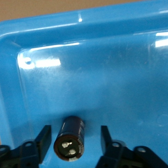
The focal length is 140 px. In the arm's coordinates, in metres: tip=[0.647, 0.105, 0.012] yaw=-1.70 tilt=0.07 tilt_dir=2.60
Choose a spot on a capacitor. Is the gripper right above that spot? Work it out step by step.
Capacitor: pixel (70, 138)
Going straight down, the gripper lands at: (75, 136)
Error right in the picture ≈ -0.001 m
Error up in the picture ≈ 0.016 m
Picture right, in the arm's axes = (cos(yaw), sin(yaw)) = (cos(-1.70), sin(-1.70)) = (-0.129, -0.992)
Picture up, in the arm's axes = (-sin(yaw), cos(yaw)) = (0.992, -0.129)
Move = error right * picture right + error up * picture up = -0.001 * (-0.129, -0.992) + 0.016 * (0.992, -0.129) = (0.016, -0.001) m
Target = tip + move = (0.647, 0.105) + (0.016, -0.001) = (0.663, 0.104) m
Distance to move = sqrt(0.016^2 + (-0.001)^2) = 0.016 m
Lined up (within 0.02 m)? 0.016 < 0.02, so yes
